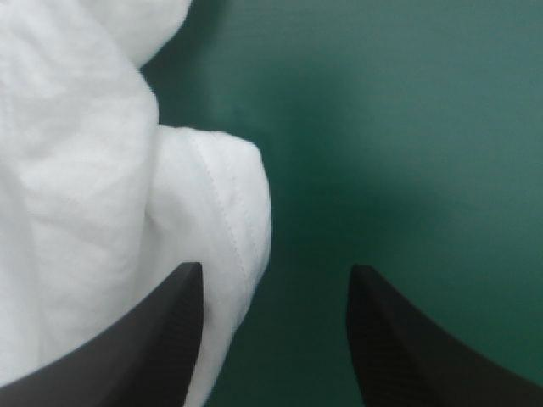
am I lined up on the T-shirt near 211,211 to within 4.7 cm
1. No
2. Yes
2
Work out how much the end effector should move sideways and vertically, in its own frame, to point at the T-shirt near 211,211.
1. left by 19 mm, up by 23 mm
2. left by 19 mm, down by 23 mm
1
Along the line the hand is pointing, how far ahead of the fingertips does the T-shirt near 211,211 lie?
8 mm.
